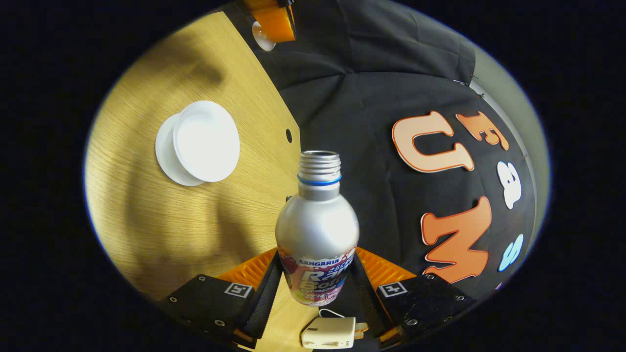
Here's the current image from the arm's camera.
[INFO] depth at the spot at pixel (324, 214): 88 millimetres
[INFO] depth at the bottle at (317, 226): 85 millimetres
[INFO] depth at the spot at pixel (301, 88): 618 millimetres
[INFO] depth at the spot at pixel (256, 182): 301 millimetres
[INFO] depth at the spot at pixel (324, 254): 83 millimetres
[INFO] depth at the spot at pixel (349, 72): 564 millimetres
